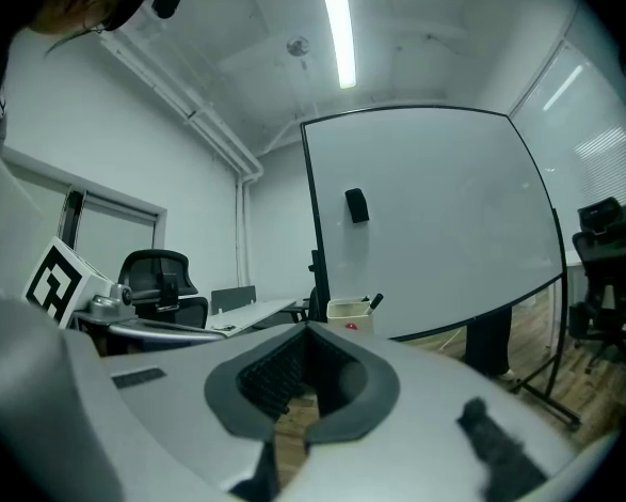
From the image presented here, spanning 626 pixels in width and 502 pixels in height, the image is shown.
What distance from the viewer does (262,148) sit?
2.47 metres

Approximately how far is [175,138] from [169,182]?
1.859ft

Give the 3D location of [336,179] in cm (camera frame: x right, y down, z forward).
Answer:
(8.5, -25.2, 54.1)

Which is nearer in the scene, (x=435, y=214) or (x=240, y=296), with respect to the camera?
(x=435, y=214)

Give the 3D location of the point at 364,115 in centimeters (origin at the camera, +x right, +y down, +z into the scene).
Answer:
(22.5, -57.4, 54.7)

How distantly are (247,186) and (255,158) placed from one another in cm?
59.0

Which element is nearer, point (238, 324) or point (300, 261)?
point (238, 324)

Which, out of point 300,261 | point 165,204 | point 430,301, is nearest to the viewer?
point 430,301

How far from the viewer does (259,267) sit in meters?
2.54

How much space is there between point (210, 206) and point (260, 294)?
151.4 centimetres

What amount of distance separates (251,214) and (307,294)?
1.68 m

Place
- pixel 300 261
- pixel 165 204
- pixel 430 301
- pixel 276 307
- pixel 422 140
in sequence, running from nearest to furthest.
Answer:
pixel 430 301 → pixel 422 140 → pixel 165 204 → pixel 276 307 → pixel 300 261

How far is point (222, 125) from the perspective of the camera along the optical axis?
143.4cm

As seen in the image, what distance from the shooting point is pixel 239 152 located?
208.4 centimetres

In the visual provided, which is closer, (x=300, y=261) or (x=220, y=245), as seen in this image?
(x=220, y=245)

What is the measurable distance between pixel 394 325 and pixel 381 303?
81 millimetres

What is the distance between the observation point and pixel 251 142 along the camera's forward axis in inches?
98.04

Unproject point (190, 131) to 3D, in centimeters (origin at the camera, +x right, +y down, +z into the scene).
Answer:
(-153.5, -148.8, 141.2)

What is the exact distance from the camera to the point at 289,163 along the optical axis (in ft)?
8.72

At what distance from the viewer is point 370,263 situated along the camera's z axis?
1.604ft

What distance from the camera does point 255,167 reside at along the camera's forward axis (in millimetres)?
2434

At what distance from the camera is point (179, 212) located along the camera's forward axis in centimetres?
135.9

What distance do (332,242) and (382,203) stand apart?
0.699 feet
